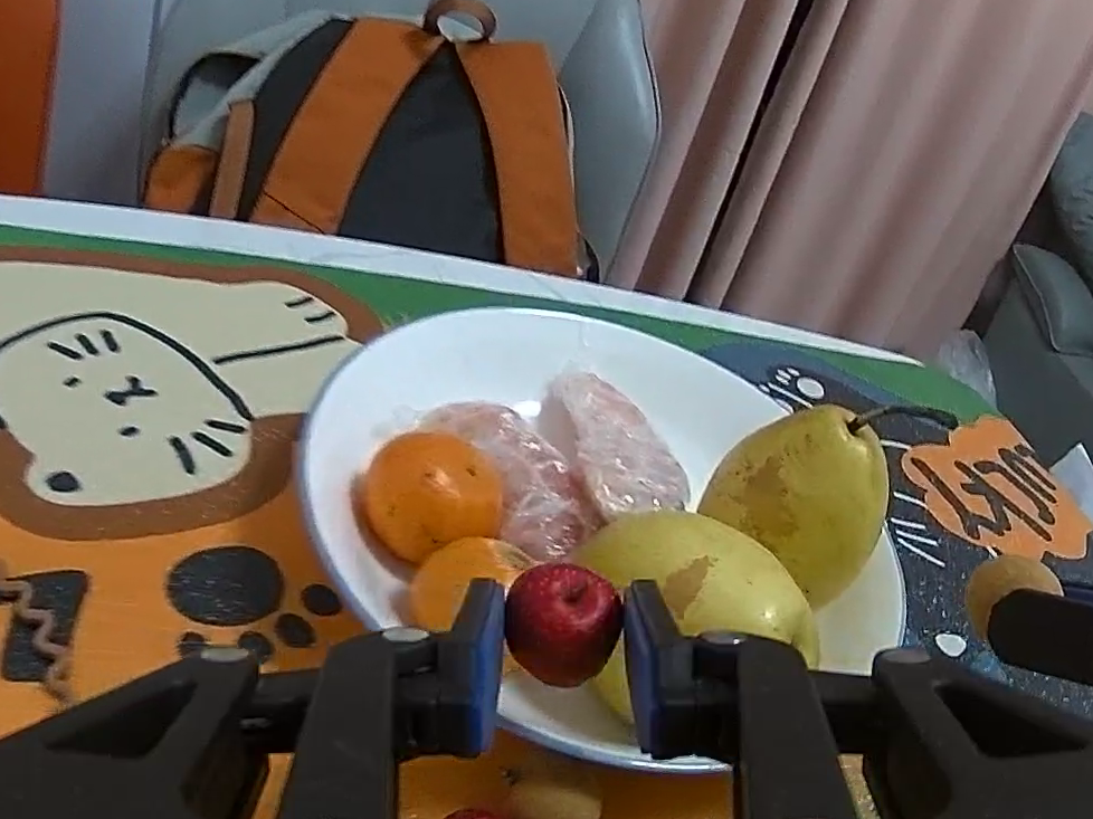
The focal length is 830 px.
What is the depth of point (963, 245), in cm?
185.6
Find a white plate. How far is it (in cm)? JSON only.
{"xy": [499, 355], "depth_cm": 32.6}
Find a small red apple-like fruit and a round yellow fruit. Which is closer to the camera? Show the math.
Small red apple-like fruit: pixel (561, 627), depth ≈ 13.8 cm
Round yellow fruit: pixel (716, 577), depth ≈ 20.4 cm
Comparison: 13.8 < 20.4
Closer to the camera: small red apple-like fruit
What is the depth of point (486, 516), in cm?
24.5
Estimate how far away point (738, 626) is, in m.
0.20
